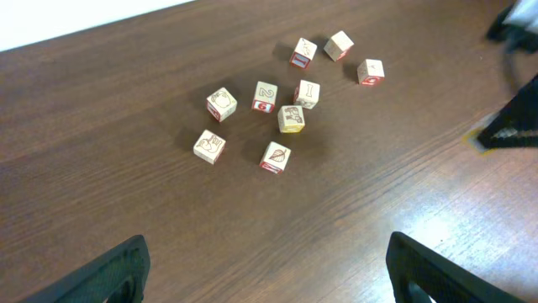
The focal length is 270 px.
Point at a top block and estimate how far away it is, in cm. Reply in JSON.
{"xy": [305, 49], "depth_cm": 42.7}
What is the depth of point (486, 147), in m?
0.29
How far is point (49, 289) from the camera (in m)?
0.06
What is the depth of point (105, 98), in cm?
36.9
